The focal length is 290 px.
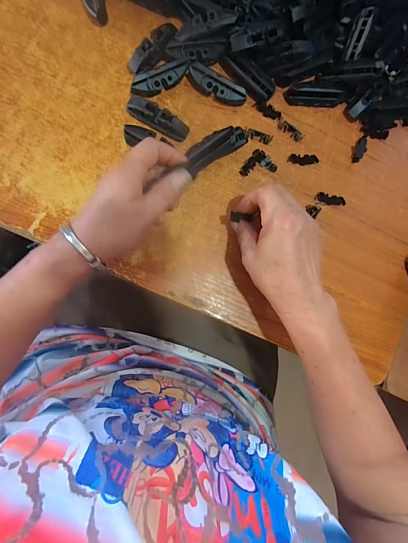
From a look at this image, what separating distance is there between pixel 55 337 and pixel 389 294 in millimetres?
438

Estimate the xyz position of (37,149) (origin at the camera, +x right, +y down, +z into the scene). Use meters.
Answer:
(-0.183, -0.134, 0.315)

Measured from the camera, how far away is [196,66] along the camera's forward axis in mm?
325

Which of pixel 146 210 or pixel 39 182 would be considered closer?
pixel 146 210

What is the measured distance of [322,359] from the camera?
0.259 metres

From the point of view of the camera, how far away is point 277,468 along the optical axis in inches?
9.16

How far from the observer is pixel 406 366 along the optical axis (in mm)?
365

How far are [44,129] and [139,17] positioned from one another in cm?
17.7

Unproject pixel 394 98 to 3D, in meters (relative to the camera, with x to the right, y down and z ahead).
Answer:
(0.245, -0.223, 0.369)

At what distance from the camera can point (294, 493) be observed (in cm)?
21.6

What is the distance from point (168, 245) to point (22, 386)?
244 mm

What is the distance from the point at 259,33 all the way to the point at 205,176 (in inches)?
6.34

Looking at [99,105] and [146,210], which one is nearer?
[146,210]

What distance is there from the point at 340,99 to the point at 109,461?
44.8 cm

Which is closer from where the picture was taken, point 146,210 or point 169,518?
point 169,518

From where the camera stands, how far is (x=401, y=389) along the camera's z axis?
0.361 metres

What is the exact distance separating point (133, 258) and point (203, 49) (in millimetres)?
251

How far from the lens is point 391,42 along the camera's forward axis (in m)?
0.337

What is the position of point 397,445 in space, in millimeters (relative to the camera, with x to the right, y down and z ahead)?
(175, 158, 260)

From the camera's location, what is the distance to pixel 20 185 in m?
0.312

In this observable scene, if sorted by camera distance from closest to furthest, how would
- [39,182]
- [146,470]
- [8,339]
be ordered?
[146,470], [8,339], [39,182]

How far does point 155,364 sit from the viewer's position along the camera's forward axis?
0.379m

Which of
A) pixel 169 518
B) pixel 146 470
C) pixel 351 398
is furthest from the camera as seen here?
pixel 351 398
